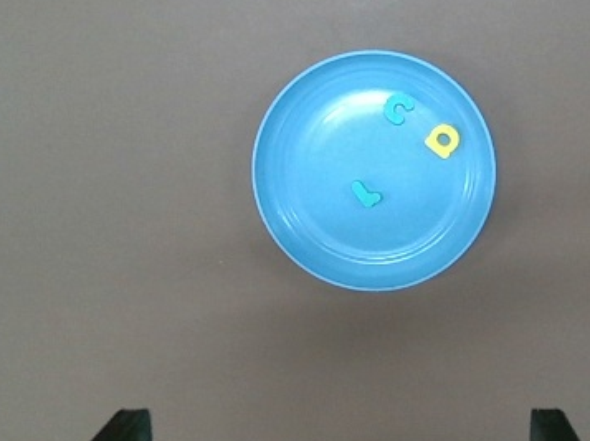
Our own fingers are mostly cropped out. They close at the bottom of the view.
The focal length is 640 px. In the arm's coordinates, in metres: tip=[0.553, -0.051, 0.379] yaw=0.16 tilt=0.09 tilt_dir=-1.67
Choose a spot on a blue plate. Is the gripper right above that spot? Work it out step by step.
Blue plate: pixel (372, 149)
Going straight down, the gripper lands at: (382, 175)
Error right in the image ≈ -0.007 m
Error up in the image ≈ 0.022 m
Image right, in the arm's axes = (cos(yaw), sin(yaw)) = (cos(0.16), sin(0.16)) = (0.987, 0.159)
Image up, in the arm's axes = (-sin(yaw), cos(yaw)) = (-0.159, 0.987)
Move = error right × image right + error up × image up = -0.007 × (0.987, 0.159) + 0.022 × (-0.159, 0.987) = (-0.010, 0.021) m
New position = tip + move = (0.553, -0.051) + (-0.010, 0.021) = (0.543, -0.030) m
Length of the move = √((-0.010)² + 0.021²) = 0.023 m
Lined up (within 0.02 m)? 0.023 ≥ 0.02, so no
